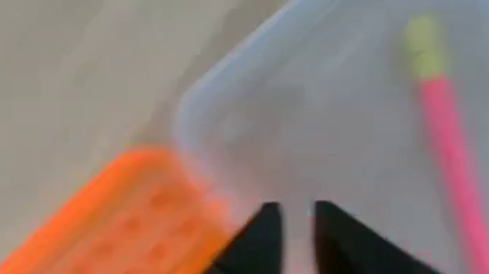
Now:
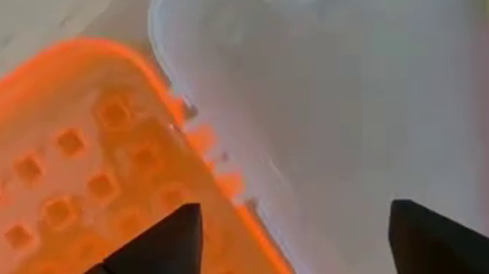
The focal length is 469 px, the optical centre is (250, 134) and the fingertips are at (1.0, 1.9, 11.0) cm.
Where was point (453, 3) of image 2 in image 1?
[388, 79]
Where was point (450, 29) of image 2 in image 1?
[390, 98]
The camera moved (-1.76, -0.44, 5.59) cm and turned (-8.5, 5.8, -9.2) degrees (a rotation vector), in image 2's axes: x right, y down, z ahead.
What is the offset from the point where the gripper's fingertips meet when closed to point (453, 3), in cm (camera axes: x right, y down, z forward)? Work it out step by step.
In image 1: (388, 79)
Lens distortion: small
With the camera's turn undone = (388, 79) rotated by (8.5, -5.8, 9.2) degrees = (353, 29)
Parallax in x = 353 - 453 = -100 px
Pixels from centre = 353 - 250 = 103 px
Depth = (focal length * move right - pixels from centre * move ahead) / parallax = (469 * (-1.76) - 103 * 5.59) / (-100) = (-825.44 - 575.77) / (-100) = -1401.21 / (-100) = 14.0 cm
Right of the camera = (x - centre x) * depth / focal length = (453 - 250) * 14.0 / 469 = 6.1 cm
Down from the camera = (y - centre y) * depth / focal length = (3 - 134) * 14.0 / 469 = -3.9 cm
From the fingertips = (right, down, depth) - fingertips = (6.1, -3.9, 14.0) - (1.0, 1.9, 11.0) = (5.1, -5.8, 3.0) cm
Between the fingers? no
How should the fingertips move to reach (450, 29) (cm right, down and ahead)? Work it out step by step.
In image 1: (390, 98)
Lens distortion: small
With the camera's turn undone = (390, 98) rotated by (8.5, -5.8, 9.2) degrees = (351, 48)
Parallax in x = 351 - 450 = -99 px
Pixels from centre = 351 - 250 = 101 px
Depth = (focal length * move right - pixels from centre * move ahead) / parallax = (469 * (-1.76) - 101 * 5.59) / (-99) = (-825.44 - 564.59) / (-99) = -1390.03 / (-99) = 14.0 cm
Right of the camera = (x - centre x) * depth / focal length = (450 - 250) * 14.0 / 469 = 6.0 cm
Down from the camera = (y - centre y) * depth / focal length = (29 - 134) * 14.0 / 469 = -3.1 cm
From the fingertips = (right, down, depth) - fingertips = (6.0, -3.1, 14.0) - (1.0, 1.9, 11.0) = (5.0, -5.0, 3.0) cm
Between the fingers? no
